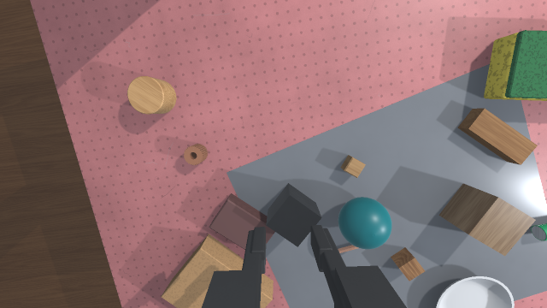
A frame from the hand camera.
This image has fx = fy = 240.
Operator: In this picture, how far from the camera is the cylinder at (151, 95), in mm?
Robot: 251 millimetres
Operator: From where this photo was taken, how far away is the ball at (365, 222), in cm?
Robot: 24.7 centimetres
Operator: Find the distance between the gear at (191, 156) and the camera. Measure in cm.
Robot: 28.0 centimetres
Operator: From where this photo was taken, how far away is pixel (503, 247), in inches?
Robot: 10.0 inches
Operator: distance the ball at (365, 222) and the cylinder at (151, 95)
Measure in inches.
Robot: 10.2 inches
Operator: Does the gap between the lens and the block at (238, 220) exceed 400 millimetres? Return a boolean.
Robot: False
